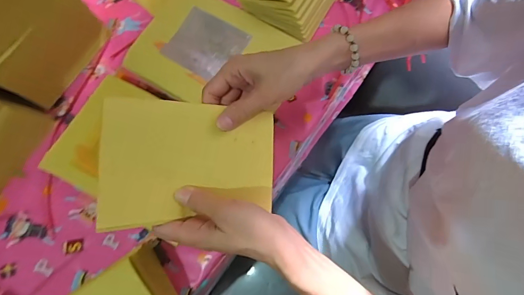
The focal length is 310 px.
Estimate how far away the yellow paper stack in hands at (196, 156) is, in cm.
30.5
